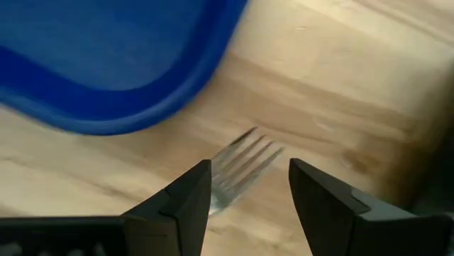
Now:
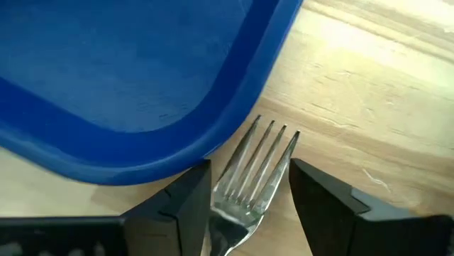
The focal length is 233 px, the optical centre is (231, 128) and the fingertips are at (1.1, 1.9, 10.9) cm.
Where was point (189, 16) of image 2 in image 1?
out of view
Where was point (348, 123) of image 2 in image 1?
[303, 75]
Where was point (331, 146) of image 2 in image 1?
[287, 96]
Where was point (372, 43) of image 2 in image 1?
[329, 0]
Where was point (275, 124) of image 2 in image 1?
[240, 76]
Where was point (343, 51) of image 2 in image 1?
[303, 7]
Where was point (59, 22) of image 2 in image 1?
out of view
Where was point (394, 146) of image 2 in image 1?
[341, 97]
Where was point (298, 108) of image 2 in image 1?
[259, 61]
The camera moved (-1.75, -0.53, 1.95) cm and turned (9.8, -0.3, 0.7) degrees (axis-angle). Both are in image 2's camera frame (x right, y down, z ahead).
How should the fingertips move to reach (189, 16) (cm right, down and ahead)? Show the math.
In image 1: out of view, so can't triangulate
Estimated depth ≈ 11.4 cm
Right of the camera = (x - centre x) · depth / focal length = (189 - 231) · 11.4 / 233 = -2.1 cm
Down from the camera = (y - centre y) · depth / focal length = (16 - 128) · 11.4 / 233 = -5.5 cm
From the fingertips = (right, down, depth) - fingertips = (-2.1, -5.5, 11.4) - (1.1, 1.9, 10.9) = (-3.2, -7.4, 0.5) cm
Would the fingertips close on that exact spot? no
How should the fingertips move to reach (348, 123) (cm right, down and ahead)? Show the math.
In image 1: (303, 75)
Lens distortion: small
Without the rotation = (303, 75) rotated by (-9.8, 0.3, -0.7) degrees = (302, 115)
Disparity in x = 302 - 348 = -46 px
Pixels from centre = 302 - 231 = 71 px
Depth = (focal length · move right - pixels from centre · move ahead) / disparity = (233 · (-1.75) - 71 · 1.95) / (-46) = (-407.75 - 138.45) / (-46) = -546.2 / (-46) = 11.9 cm
Right of the camera = (x - centre x) · depth / focal length = (348 - 231) · 11.9 / 233 = 6.0 cm
Down from the camera = (y - centre y) · depth / focal length = (123 - 128) · 11.9 / 233 = -0.3 cm
From the fingertips = (right, down, depth) - fingertips = (6.0, -0.3, 11.9) - (1.1, 1.9, 10.9) = (4.9, -2.2, 1.0) cm
Would the fingertips close on that exact spot? no
